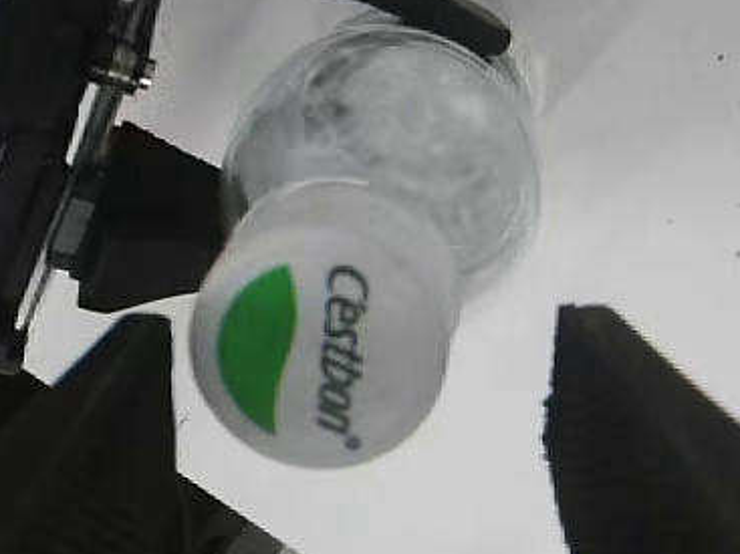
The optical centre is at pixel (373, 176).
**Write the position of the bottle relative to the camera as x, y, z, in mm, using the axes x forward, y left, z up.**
126, 0, -3

